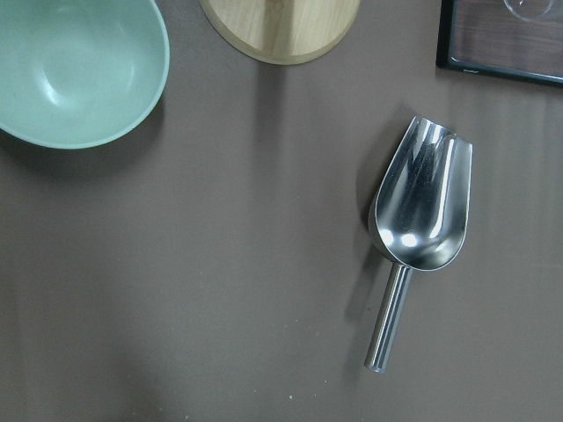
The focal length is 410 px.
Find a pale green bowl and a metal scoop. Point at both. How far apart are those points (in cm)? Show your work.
Pale green bowl: pixel (84, 61), depth: about 31.7 cm
Metal scoop: pixel (417, 223), depth: about 38.2 cm
Offset in the image plane: about 30.9 cm
Depth offset = 38.2 - 31.7 = 6.5 cm
Straight-line distance = sqrt(offset in the image plane^2 + depth offset^2) = sqrt(30.9^2 + 6.5^2) = 31.6 cm
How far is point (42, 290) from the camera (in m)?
0.33
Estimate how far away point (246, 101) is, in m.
0.36
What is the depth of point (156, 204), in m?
0.34
